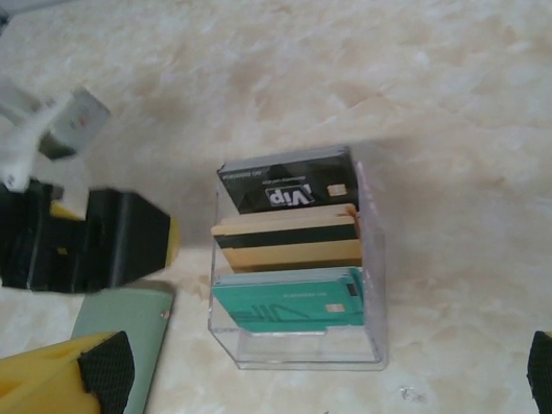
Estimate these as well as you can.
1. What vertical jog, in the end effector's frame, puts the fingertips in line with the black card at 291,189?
down by 39 millimeters
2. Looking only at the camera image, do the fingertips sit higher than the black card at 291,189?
no
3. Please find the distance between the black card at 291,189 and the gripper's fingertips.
179 millimeters
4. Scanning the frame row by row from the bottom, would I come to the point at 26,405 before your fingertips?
yes
